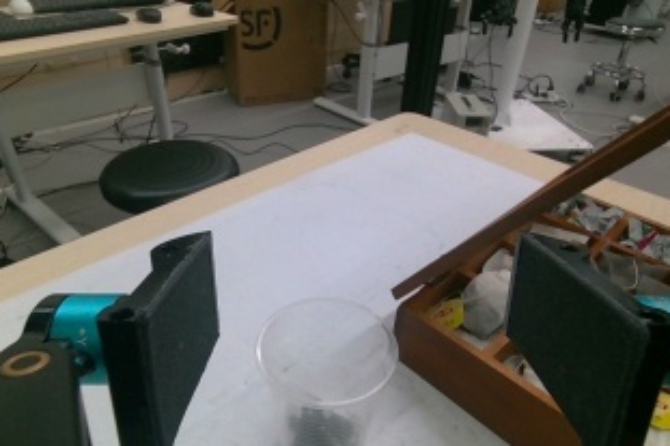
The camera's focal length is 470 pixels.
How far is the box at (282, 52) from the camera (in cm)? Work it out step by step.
True span ≈ 52.9 cm
Endpoints: (227, 52), (324, 52)
Span in pixels = 324 − 227 = 97 px
Distance from the camera = focal length × true span ÷ span in pixels = 470 × 52.9 ÷ 97 = 256.3 cm
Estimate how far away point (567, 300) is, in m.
0.087
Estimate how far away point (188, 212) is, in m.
0.505
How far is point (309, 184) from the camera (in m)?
0.556
